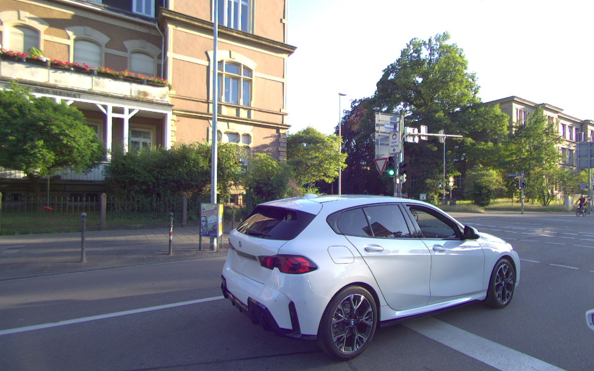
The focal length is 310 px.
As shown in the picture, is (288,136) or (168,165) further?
(288,136)

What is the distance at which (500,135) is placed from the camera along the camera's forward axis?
135 ft

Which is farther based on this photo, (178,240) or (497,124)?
(497,124)

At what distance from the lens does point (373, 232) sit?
3.61 meters

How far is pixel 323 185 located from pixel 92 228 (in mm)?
68554

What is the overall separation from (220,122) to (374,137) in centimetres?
949

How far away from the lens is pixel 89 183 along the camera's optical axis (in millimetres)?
14539

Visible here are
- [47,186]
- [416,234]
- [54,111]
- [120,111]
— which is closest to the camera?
[416,234]

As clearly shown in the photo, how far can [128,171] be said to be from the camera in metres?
12.7

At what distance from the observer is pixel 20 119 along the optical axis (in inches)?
411

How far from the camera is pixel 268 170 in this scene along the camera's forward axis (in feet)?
47.1

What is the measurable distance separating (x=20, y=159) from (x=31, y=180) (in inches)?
131

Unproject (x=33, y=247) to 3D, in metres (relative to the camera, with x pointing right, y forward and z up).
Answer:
(-6.83, 8.10, -1.56)

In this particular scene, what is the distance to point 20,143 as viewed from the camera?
10534 millimetres

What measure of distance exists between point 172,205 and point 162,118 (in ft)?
18.4

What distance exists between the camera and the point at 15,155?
10.0 metres

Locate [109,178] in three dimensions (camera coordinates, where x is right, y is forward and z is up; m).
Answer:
(-7.65, 12.78, 0.26)

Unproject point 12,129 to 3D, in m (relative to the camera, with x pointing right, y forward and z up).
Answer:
(-9.47, 10.47, 1.80)

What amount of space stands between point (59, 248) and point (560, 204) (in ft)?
142

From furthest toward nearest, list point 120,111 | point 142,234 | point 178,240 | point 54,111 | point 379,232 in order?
point 120,111 → point 54,111 → point 142,234 → point 178,240 → point 379,232

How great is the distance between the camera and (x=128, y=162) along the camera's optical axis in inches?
498

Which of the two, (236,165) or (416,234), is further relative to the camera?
(236,165)

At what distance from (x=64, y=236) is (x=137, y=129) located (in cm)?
971
